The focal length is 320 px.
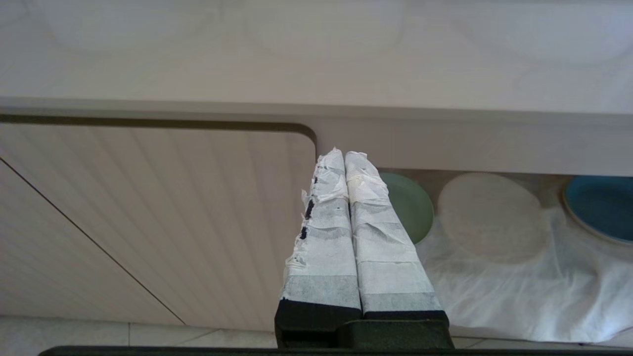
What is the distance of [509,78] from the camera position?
34.1 cm

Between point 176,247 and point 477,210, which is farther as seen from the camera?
point 477,210

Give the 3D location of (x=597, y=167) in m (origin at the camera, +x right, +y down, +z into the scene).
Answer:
(0.321, -0.018, 0.369)

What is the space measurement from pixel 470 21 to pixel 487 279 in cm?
49.5

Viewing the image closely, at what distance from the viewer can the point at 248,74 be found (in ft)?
1.144

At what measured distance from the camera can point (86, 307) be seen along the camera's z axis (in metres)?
0.884

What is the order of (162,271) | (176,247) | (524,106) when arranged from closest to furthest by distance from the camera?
1. (524,106)
2. (176,247)
3. (162,271)

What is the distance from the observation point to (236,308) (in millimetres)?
796

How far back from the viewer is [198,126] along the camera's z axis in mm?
341

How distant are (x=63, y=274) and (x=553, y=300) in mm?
1046

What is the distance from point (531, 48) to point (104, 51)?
0.510m

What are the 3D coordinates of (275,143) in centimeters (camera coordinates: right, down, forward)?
(-4.6, -4.3, 34.8)

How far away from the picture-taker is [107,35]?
1.341 feet

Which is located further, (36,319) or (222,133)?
(36,319)

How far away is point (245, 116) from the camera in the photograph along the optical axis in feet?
1.087

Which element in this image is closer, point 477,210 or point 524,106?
point 524,106

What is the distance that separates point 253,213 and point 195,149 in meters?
0.134

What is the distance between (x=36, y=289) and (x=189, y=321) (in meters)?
0.378

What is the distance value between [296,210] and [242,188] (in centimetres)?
8.1

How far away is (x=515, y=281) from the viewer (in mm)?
655

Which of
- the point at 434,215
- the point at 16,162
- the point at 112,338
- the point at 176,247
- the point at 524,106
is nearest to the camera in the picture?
the point at 524,106

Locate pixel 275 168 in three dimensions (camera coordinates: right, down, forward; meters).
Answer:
(-0.050, -0.017, 0.380)

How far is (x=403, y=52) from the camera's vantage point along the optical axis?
373mm
